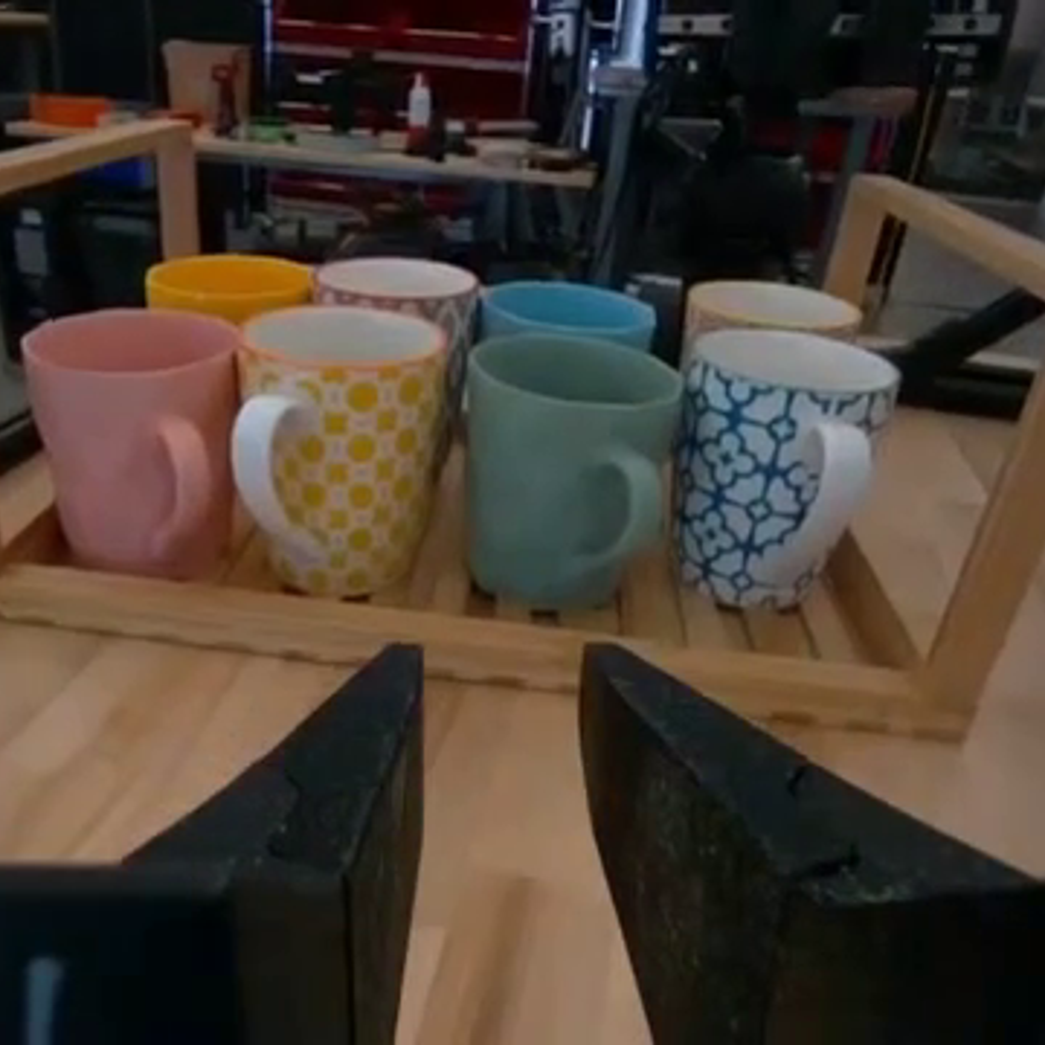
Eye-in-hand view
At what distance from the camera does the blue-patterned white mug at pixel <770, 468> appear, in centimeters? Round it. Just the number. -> 37
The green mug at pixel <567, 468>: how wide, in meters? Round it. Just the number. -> 0.08
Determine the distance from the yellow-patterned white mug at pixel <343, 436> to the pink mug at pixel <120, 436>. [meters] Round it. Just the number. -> 0.09
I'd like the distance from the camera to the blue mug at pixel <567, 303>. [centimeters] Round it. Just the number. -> 50
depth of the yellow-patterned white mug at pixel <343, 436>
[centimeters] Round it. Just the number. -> 36
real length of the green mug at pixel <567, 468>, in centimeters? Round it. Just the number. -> 12
